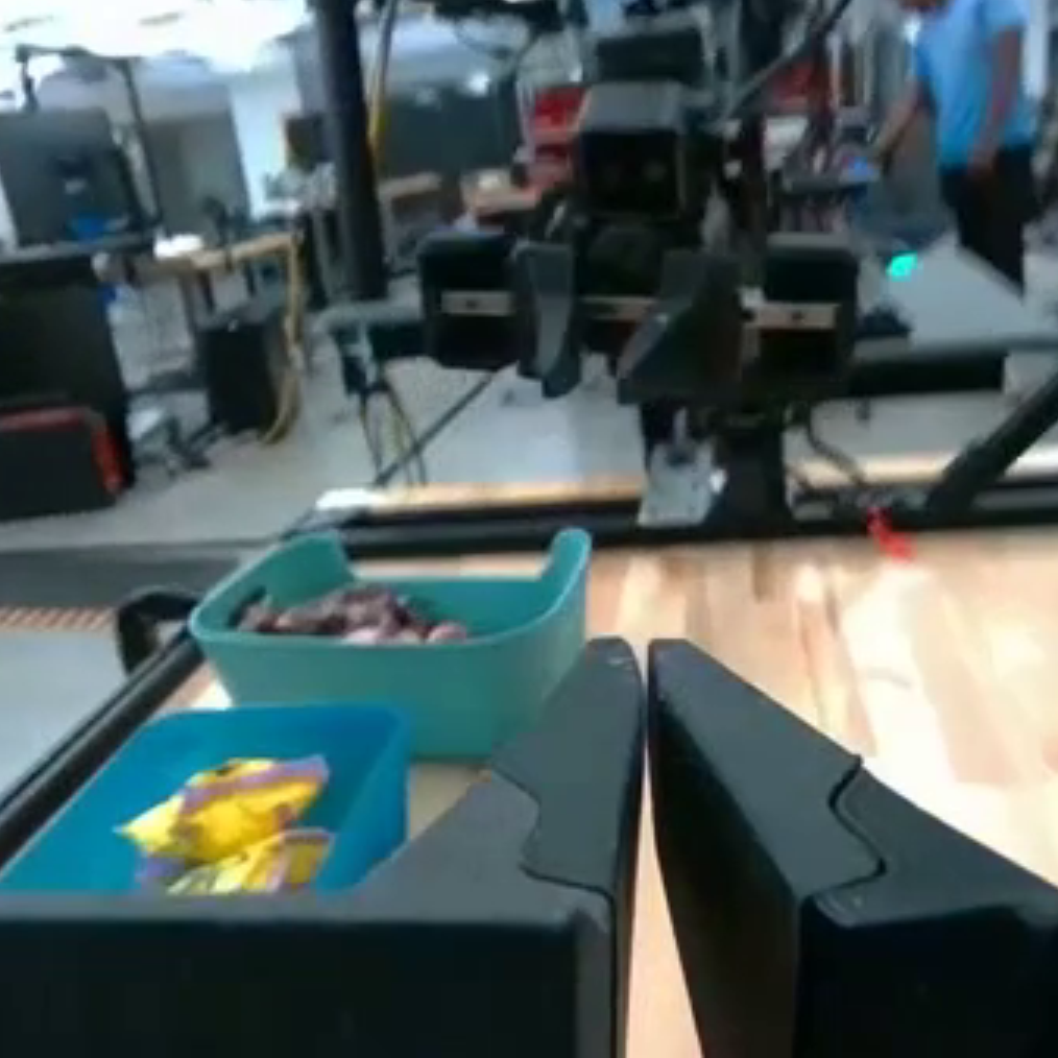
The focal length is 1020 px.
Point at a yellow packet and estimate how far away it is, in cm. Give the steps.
Location: (245, 796)
Endpoints: (141, 851), (323, 760)
Apparent size = sqrt((323 - 141)**2 + (851 - 760)**2) = 203 px
Real size ~ 7.8 cm
Depth = focal length * real size / apparent size = 1020 * 7.8 / 203 = 39.2 cm
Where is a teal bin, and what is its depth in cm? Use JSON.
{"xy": [467, 687], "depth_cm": 48.9}
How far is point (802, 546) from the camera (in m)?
0.731
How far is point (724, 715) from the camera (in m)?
0.085
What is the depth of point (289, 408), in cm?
478.7
